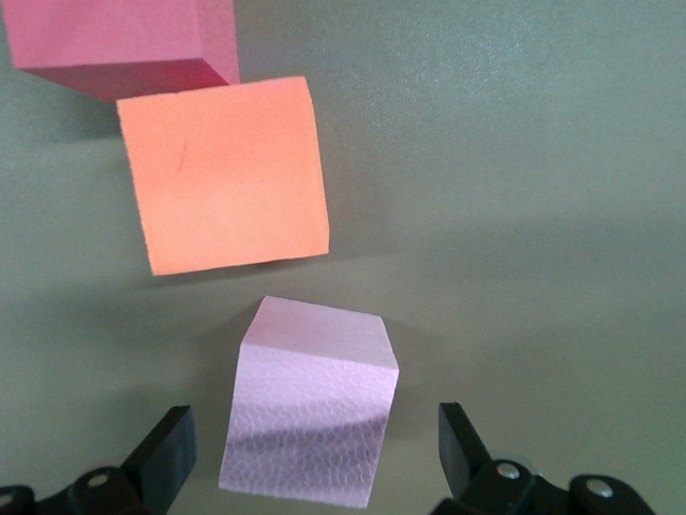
(1) Measuring how far the light pink block at x=309, y=398 is from the red block at x=120, y=45, with the tape's end hooked on the light pink block at x=309, y=398, which way does the tape run across the photo: left or right?
Solution: Left.
(2) If the arm picks up objects in order from the right of the image to the left, which does it grab first, the red block at x=120, y=45 or the light pink block at x=309, y=398?
Solution: The light pink block.
(3) If a loop walks image rows from top to bottom, which of the light pink block at x=309, y=398 or the red block at x=120, y=45 does it hit last?
Solution: The light pink block.
(4) If you index the photo as a matrix with rows counted from the top, does the red block at x=120, y=45 sit in a later row than the light pink block at x=309, y=398?
Solution: No.
